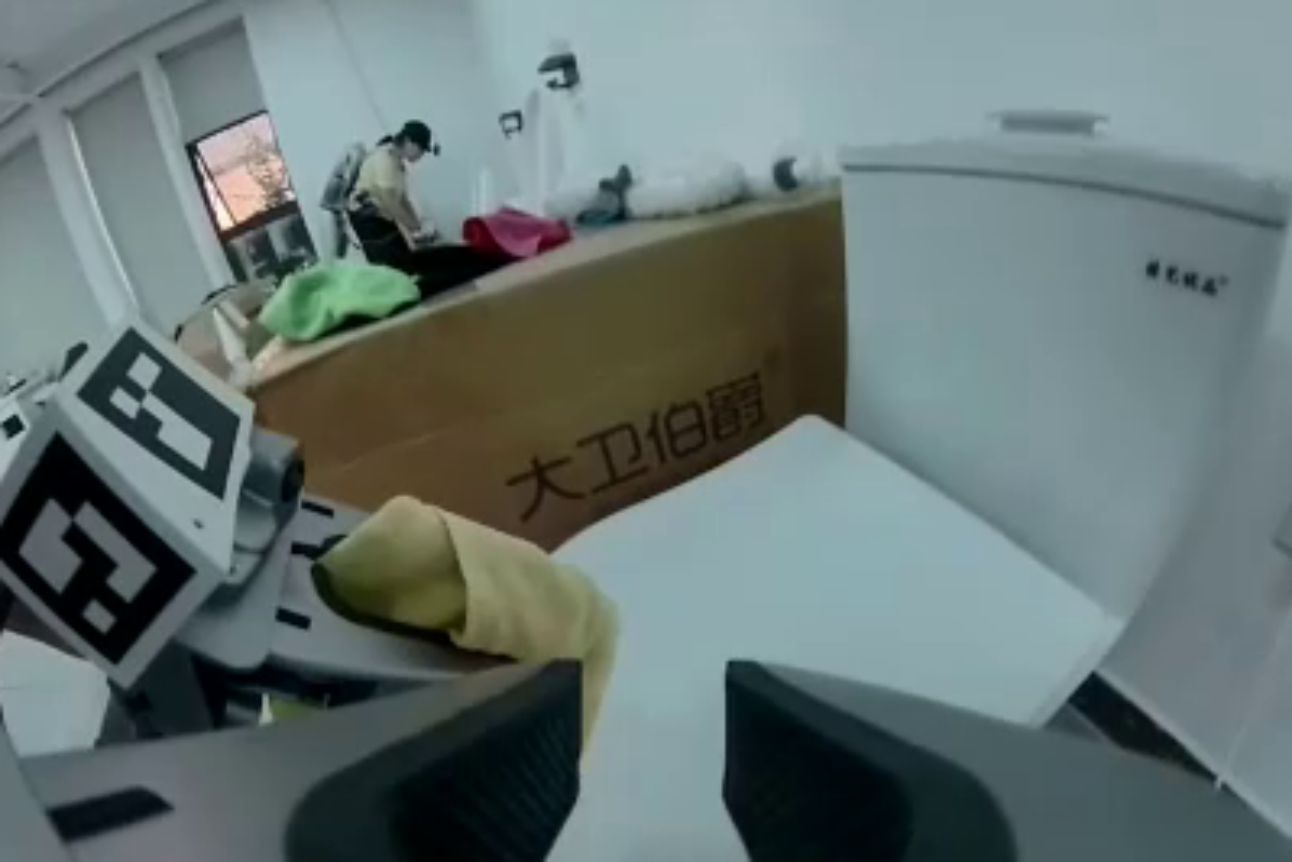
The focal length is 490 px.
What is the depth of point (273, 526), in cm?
14.8
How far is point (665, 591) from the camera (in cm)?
41.0
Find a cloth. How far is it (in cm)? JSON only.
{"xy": [464, 571], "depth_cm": 17.4}
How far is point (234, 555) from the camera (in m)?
0.13
